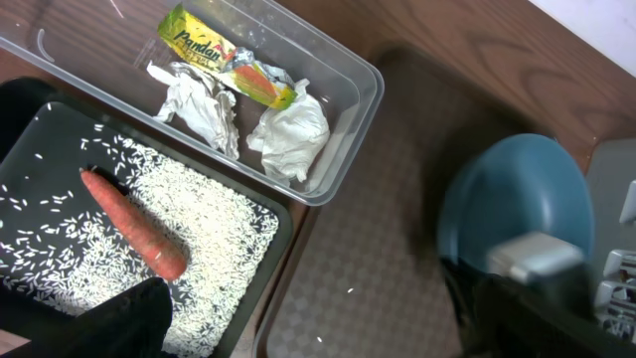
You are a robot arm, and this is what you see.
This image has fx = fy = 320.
(1) I need the white paper at (200, 99) at the black tray at (30, 318). Do I move it left or right in the picture?
Solution: Left
(2) Direction check: does moving the black tray at (30, 318) to the carrot mean going left or right in the image?
Solution: Right
(3) Which vertical direction in the frame gets the white paper at (200, 99) over to the carrot?
Solution: Down
(4) On screen, must the white paper at (200, 99) move down or up to reach the black tray at (30, 318)?
Solution: Down
